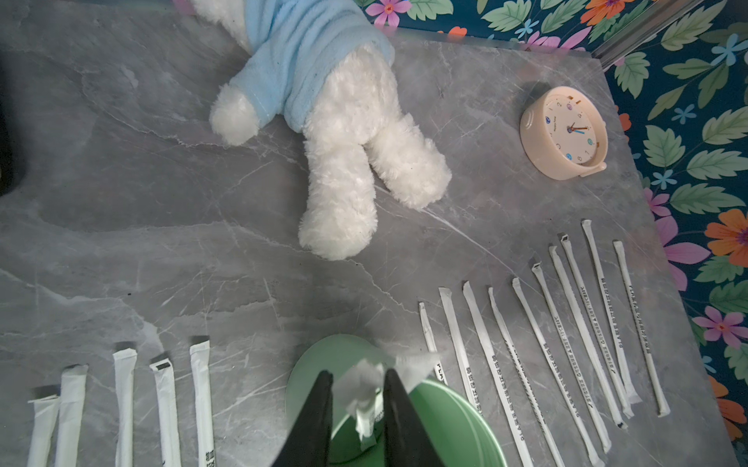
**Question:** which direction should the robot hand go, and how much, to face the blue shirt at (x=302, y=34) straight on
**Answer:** About 1.8 inches left and 5.0 inches up.

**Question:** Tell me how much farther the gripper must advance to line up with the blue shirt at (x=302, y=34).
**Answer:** About 7.5 inches, forward only.

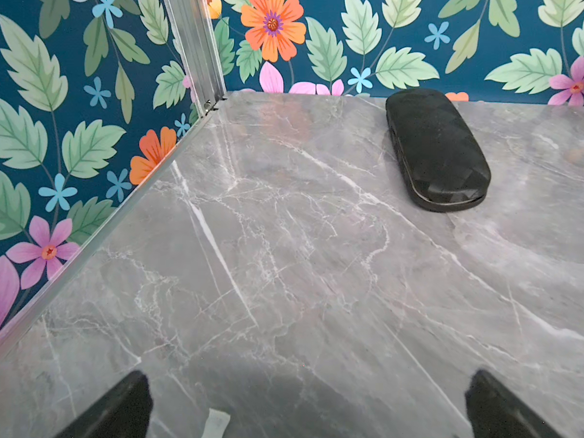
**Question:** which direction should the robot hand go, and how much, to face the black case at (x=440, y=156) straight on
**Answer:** About 3.9 inches right and 0.1 inches up.

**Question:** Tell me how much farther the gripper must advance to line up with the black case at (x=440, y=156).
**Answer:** About 7.1 inches, forward only.

